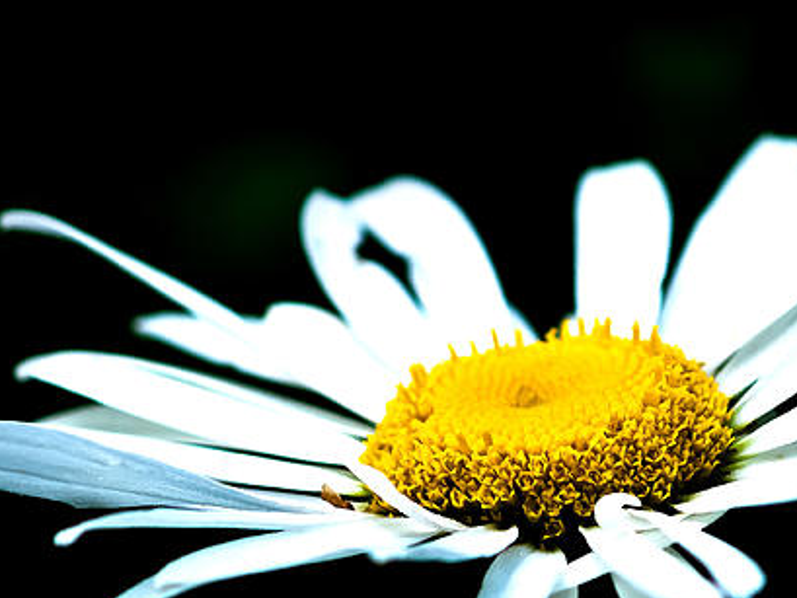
Please compute the straight-line distance between the white daisy at (610, 404) and the flower disc floret at (552, 427). Answer: 0.4 cm
I'd like the distance from the camera to the flower disc floret. Answer: 12.0 cm
does the white daisy exceed 8 cm in distance from the camera
Yes or no? Answer: Yes
Say the depth of the spot at (379, 361). Answer: 14.1 cm
Range to the spot at (281, 341)? Answer: 13.8 cm
Depth of the spot at (579, 484) from the viewer? Answer: 11.8 cm
Give me the range from the camera to the spot at (464, 308). Answer: 14.6 cm
How much distance lies between the spot at (379, 361) and the spot at (281, 341), point to point? Answer: 0.6 cm
